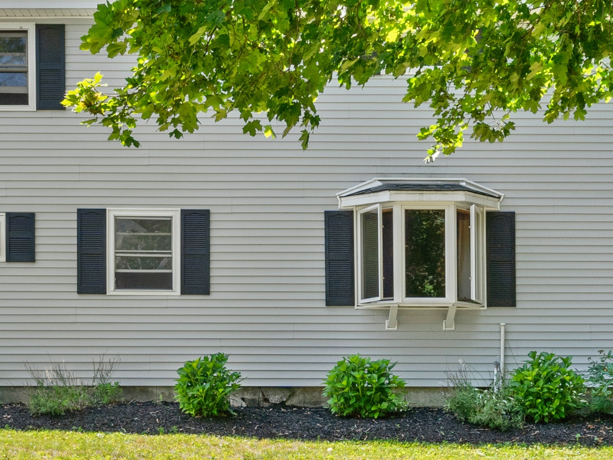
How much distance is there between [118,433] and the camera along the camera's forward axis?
9960mm

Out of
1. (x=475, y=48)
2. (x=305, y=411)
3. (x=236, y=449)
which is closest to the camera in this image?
(x=475, y=48)

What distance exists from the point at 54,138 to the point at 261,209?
258 centimetres

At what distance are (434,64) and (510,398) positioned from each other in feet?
16.9

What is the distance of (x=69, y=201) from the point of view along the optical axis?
12.3 m

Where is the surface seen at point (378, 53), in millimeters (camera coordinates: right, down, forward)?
(487, -1173, 6673)

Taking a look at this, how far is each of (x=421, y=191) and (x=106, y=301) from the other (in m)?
3.95

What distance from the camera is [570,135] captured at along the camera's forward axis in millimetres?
11711

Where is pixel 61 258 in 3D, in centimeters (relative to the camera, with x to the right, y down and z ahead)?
(-283, 32, 1233)

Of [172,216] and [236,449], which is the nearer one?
[236,449]

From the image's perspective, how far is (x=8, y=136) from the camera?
489 inches

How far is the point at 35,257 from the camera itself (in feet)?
40.5

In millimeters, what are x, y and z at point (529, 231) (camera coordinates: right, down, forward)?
(2648, 17, 11776)

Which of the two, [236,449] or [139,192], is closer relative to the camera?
[236,449]

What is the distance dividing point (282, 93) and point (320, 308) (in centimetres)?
608

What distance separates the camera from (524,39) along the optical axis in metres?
6.14

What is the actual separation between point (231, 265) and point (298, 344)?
1.22m

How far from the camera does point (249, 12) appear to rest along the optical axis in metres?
5.54

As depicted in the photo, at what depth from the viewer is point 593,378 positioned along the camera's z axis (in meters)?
11.2

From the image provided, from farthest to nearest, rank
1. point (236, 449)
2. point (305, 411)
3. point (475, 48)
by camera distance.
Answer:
point (305, 411), point (236, 449), point (475, 48)

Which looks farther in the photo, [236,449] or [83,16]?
[83,16]

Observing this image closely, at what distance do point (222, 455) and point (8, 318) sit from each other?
15.2ft

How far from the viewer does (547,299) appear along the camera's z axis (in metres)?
11.7
